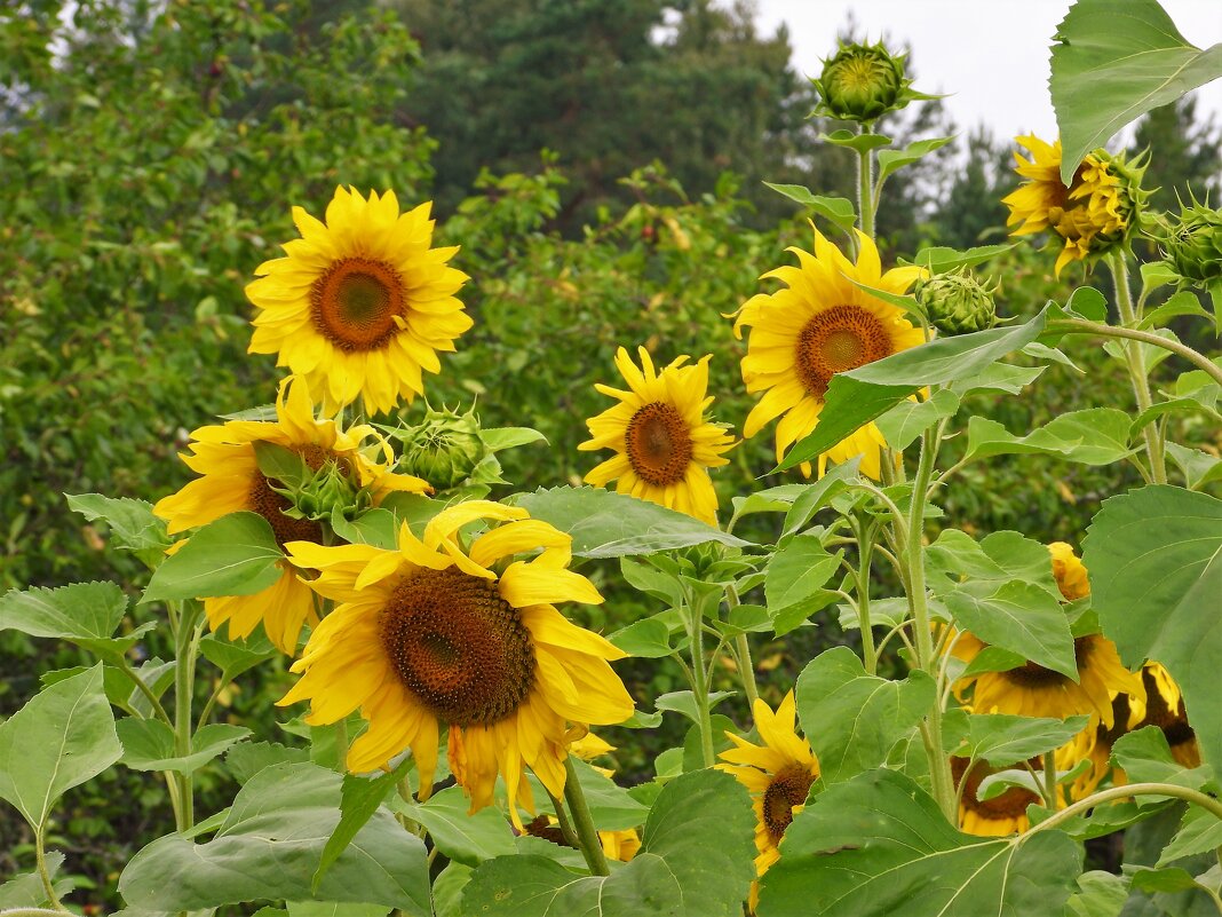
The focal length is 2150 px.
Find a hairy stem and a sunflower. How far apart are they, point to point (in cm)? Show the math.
Hairy stem: pixel (582, 821), depth ≈ 133.7 cm
Sunflower: pixel (460, 651), depth ≈ 131.4 cm
Difference across the image ≈ 13.1 cm
Depth difference = 133.7 - 131.4 = 2.3 cm
Straight-line distance = sqrt(difference across the image^2 + depth difference^2) = sqrt(13.1^2 + 2.3^2) = 13.3 cm
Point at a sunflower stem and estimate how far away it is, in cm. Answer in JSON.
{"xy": [922, 627], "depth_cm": 155.4}
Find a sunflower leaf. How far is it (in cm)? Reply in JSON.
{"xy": [905, 380], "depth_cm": 118.4}
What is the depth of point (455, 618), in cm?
130.3
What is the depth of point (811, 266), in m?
1.850
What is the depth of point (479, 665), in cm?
131.9
